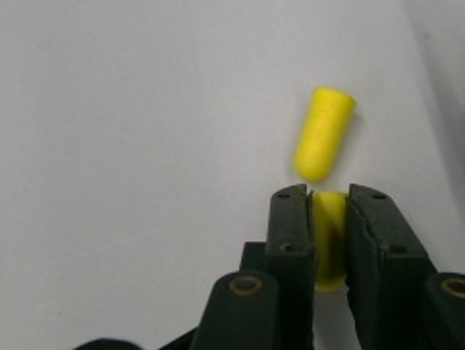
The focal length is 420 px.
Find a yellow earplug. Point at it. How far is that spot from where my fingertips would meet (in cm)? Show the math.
Where the fingertips would meet: pixel (318, 211), depth ≈ 11.2 cm
Yellow earplug: pixel (330, 246), depth ≈ 9.1 cm
Forward = object depth - fingertip depth = 9.1 - 11.2 = -2.1 cm
Right of the fingertips ≈ 0.1 cm
Down from the fingertips ≈ 0.6 cm
Straight-line distance = √(forward² + right² + down²) = √((-2.1)² + 0.1² + 0.6²) = 2.2 cm
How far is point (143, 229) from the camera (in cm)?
11.8
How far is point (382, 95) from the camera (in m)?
0.123
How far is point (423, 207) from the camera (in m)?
0.114
